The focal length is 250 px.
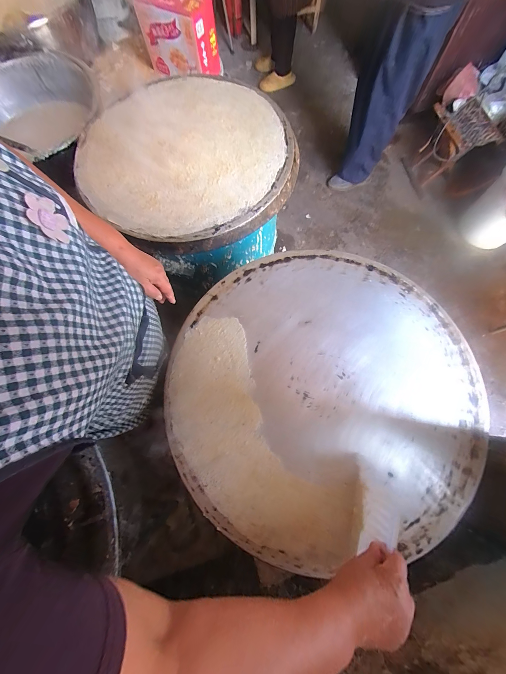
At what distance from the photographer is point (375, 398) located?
49.0 centimetres

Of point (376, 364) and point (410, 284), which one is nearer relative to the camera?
point (376, 364)

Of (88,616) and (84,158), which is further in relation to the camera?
(84,158)

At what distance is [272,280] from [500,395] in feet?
4.445

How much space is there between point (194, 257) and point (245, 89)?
0.551m

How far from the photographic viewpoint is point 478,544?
0.650 meters

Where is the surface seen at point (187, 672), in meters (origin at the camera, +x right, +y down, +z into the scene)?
(-0.048, 0.245, 0.182)

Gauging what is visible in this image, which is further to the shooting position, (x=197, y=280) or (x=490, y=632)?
(x=197, y=280)

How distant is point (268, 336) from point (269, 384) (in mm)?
101

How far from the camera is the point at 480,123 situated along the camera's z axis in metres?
1.274

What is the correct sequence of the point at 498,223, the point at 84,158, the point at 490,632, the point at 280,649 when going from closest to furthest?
the point at 280,649
the point at 490,632
the point at 84,158
the point at 498,223

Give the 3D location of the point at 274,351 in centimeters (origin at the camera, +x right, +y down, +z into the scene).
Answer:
(4.6, 3.0, 52.1)

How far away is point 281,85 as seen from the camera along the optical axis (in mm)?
1878

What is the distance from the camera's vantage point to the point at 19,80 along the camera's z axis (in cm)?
97.9

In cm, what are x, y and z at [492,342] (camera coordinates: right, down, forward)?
(120.4, 3.0, 125.4)

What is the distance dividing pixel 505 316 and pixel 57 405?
1.814m

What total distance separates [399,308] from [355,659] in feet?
2.291

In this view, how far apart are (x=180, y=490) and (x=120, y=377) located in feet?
3.390

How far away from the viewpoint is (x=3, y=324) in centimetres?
17.2

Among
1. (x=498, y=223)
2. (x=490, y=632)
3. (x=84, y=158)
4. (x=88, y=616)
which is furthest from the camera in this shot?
(x=498, y=223)

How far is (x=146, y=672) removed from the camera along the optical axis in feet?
0.572

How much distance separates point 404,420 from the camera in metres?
0.477

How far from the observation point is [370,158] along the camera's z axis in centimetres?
135.3
